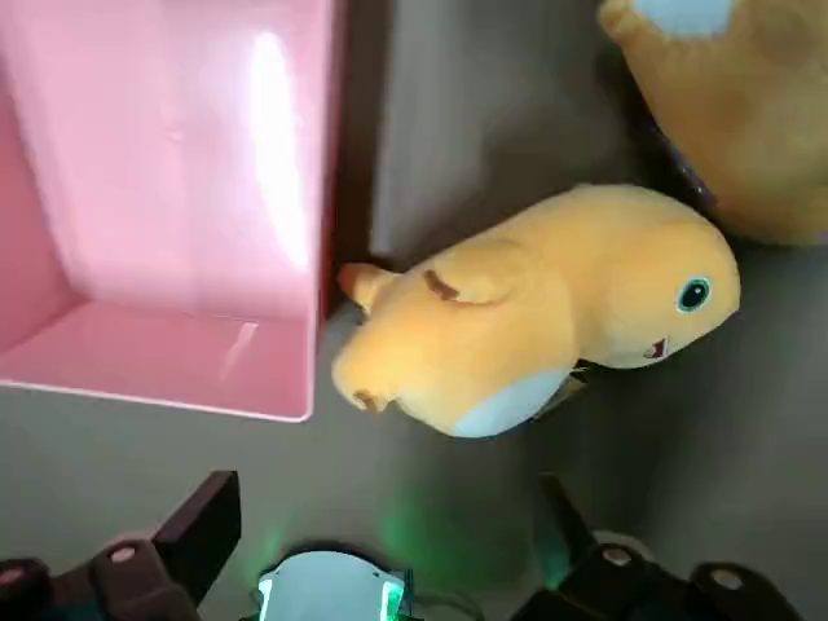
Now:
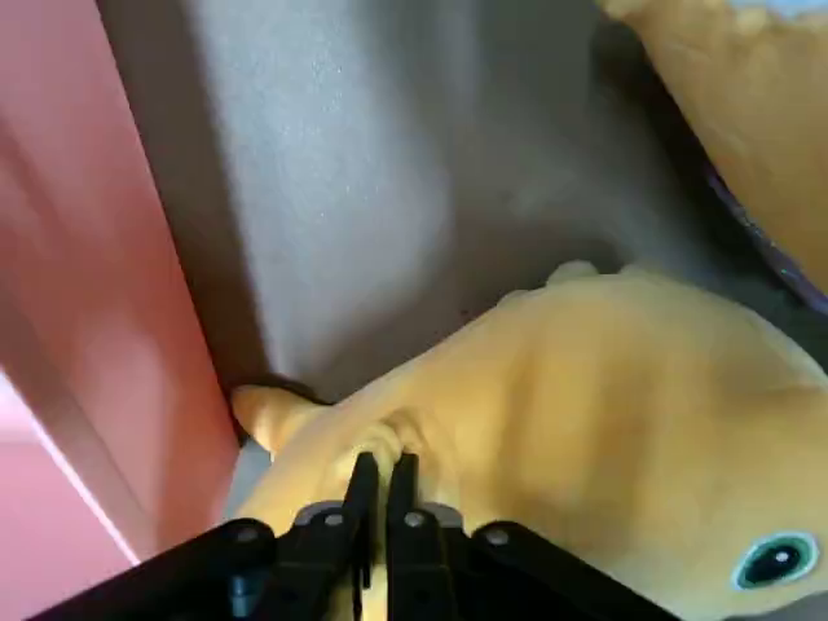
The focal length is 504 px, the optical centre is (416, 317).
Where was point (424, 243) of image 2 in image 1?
[486, 167]
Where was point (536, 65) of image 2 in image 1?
[561, 69]
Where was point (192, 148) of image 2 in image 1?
[366, 93]
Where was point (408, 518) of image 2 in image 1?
on the gripper
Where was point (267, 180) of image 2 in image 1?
[404, 117]
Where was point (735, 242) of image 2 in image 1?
[657, 181]
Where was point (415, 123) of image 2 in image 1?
[495, 93]
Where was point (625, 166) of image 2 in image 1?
[601, 129]
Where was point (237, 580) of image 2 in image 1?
on the gripper
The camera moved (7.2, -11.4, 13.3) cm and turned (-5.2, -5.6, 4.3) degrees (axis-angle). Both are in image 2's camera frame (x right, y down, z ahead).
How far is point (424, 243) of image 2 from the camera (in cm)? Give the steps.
In image 1: (486, 167)
Lens distortion: small
With the camera's turn undone = (486, 167) rotated by (5.2, 5.6, -4.3) degrees = (526, 105)
Parallax in y = 105 − 243 = -138 px
Pixels from centre = 105 − 317 = -212 px
Depth = (focal length × move down − pixels from centre × move ahead) ÷ parallax = (504 × (-11.4) − (-212) × 13.3) ÷ (-138) = (-5745.6 − (-2819.6)) ÷ (-138) = -2926 ÷ (-138) = 21.2 cm
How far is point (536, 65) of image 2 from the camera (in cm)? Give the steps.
In image 1: (561, 69)
Lens distortion: small
With the camera's turn undone = (561, 69) rotated by (5.2, 5.6, -4.3) degrees = (603, -14)
Parallax in y = -14 − 65 = -79 px
Pixels from centre = -14 − 317 = -331 px
Depth = (focal length × move down − pixels from centre × move ahead) ÷ parallax = (504 × (-11.4) − (-331) × 13.3) ÷ (-79) = (-5745.6 − (-4402.3)) ÷ (-79) = -1343.3 ÷ (-79) = 17.0 cm
